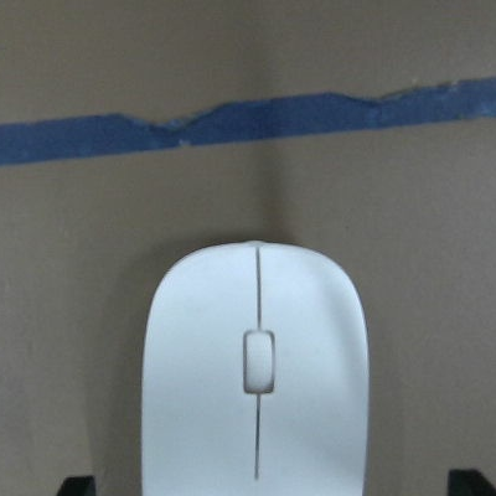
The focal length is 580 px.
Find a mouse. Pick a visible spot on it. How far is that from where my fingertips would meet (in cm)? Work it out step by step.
Where the fingertips would meet: at (268, 485), depth ≈ 16.0 cm
Mouse: at (254, 402), depth ≈ 14.5 cm
Ahead = object depth - fingertip depth = 14.5 - 16.0 = -1.5 cm
Right of the fingertips ≈ -0.4 cm
Down from the fingertips ≈ -2.6 cm
Total distance = sqrt(ahead^2 + right^2 + down^2) = sqrt((-1.5)^2 + (-0.4)^2 + (-2.6)^2) = 3.0 cm
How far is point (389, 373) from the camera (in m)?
0.17
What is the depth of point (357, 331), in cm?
14.4
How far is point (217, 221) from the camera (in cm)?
15.6
